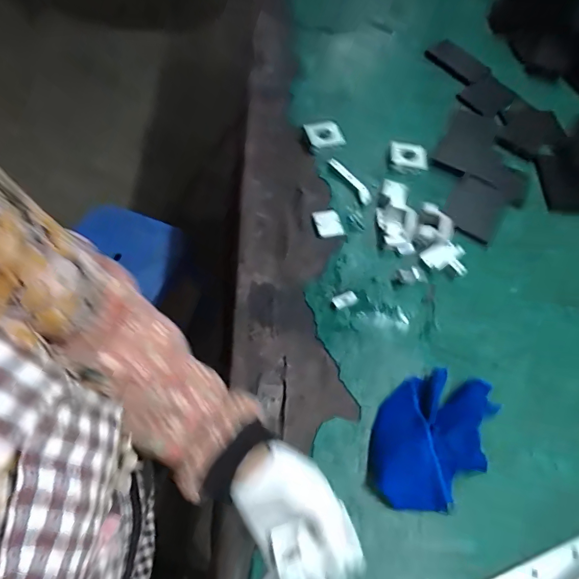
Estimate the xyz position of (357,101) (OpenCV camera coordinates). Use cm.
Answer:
(14.1, -39.0, 87.2)

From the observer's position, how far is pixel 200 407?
1.075 ft

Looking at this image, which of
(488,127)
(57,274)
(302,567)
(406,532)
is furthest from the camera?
(488,127)

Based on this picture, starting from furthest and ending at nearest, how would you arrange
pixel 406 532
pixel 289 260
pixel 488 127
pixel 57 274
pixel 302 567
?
1. pixel 488 127
2. pixel 289 260
3. pixel 406 532
4. pixel 302 567
5. pixel 57 274

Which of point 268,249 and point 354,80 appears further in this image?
point 354,80

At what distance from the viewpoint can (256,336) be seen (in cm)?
56.6

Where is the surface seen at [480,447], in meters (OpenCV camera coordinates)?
(0.238, 0.197, 0.501)

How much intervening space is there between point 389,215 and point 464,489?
1.356ft

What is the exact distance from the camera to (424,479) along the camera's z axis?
471 millimetres

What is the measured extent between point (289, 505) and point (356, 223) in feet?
1.541

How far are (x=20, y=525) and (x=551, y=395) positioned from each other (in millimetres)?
626

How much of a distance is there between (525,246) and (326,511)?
54.8 centimetres

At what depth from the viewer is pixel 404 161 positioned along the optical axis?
0.739m

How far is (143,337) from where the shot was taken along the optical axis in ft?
1.075

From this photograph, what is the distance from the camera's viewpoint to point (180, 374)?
33.4 centimetres

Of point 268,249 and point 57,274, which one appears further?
point 268,249

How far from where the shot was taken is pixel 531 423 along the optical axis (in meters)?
0.541

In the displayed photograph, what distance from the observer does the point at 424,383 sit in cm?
54.2

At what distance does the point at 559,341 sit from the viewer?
1.994ft

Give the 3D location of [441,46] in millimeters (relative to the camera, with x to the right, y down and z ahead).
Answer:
(331, -528, 917)

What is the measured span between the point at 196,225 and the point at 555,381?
4.660ft

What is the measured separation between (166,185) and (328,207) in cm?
151.4

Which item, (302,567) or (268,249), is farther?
(268,249)
